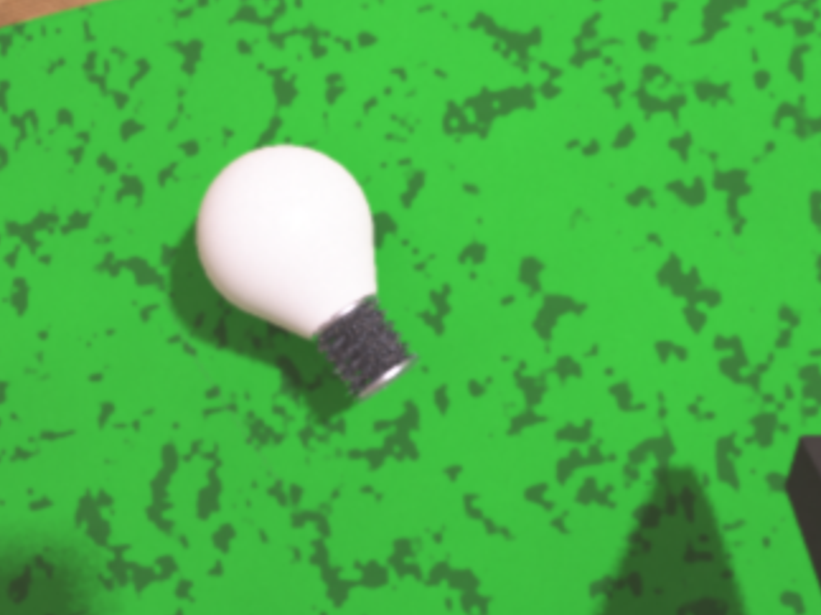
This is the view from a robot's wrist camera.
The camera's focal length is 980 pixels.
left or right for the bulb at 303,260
left

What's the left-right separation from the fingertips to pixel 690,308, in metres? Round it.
0.04 m right

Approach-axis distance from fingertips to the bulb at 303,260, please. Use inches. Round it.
approx. 1 in

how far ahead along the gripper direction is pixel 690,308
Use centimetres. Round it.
approx. 3 cm

